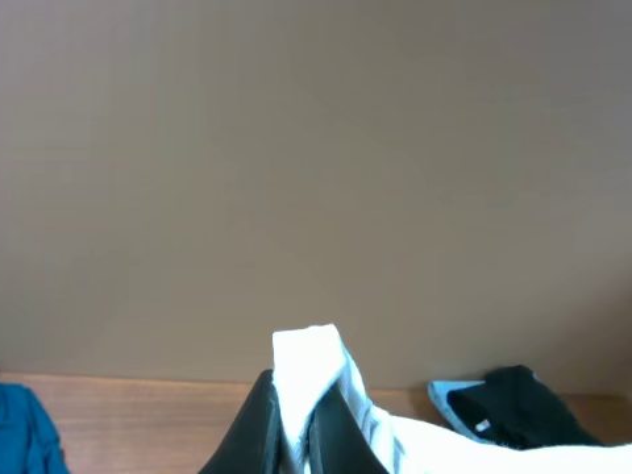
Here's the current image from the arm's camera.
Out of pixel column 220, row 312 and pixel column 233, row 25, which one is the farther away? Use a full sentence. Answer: Between pixel column 220, row 312 and pixel column 233, row 25, the greater distance from the camera belongs to pixel column 220, row 312.
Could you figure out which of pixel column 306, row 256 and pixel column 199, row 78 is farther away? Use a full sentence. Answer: Of pixel column 306, row 256 and pixel column 199, row 78, the one sitting further away is pixel column 306, row 256.
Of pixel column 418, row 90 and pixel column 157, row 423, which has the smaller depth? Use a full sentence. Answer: Weighing pixel column 418, row 90 against pixel column 157, row 423 for camera distance, the nearer is pixel column 418, row 90.
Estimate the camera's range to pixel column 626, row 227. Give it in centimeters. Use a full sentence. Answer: Relative to the camera, pixel column 626, row 227 sits at a depth of 72.7 cm.
